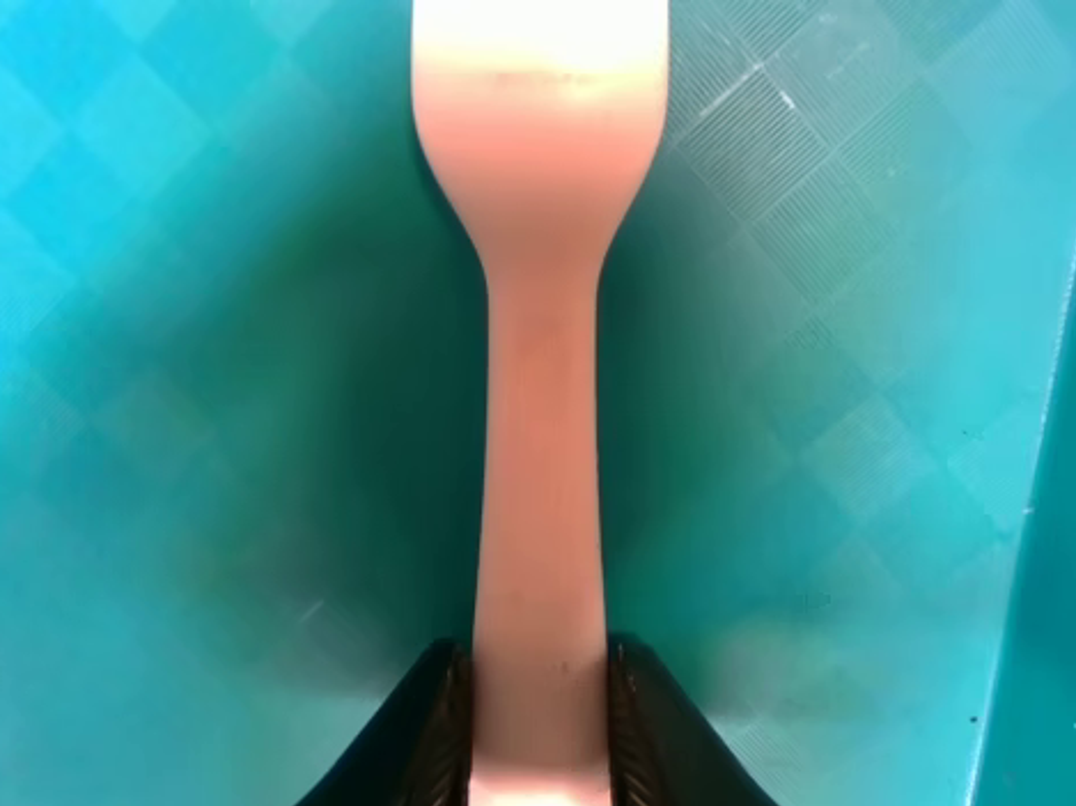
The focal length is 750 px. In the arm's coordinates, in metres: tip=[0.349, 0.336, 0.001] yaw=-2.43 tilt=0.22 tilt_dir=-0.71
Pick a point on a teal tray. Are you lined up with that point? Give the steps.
Teal tray: pixel (939, 299)
Where the gripper would land: (535, 683)
Gap right in the picture ~ 0.047 m
Gap up in the picture ~ 0.049 m
Picture right, in the arm's axes = (cos(yaw), sin(yaw)) = (cos(-2.43), sin(-2.43)) = (-0.757, -0.653)
Picture up, in the arm's axes = (-sin(yaw), cos(yaw)) = (0.653, -0.757)
Move = gap right * picture right + gap up * picture up = 0.047 * (-0.757, -0.653) + 0.049 * (0.653, -0.757) = (-0.004, -0.068) m
Target = tip + move = (0.349, 0.336) + (-0.004, -0.068) = (0.345, 0.268) m
Length of the move = sqrt((-0.004)**2 + (-0.068)**2) = 0.068 m
Lined up (within 0.02 m)? 0.068 >= 0.02, so no
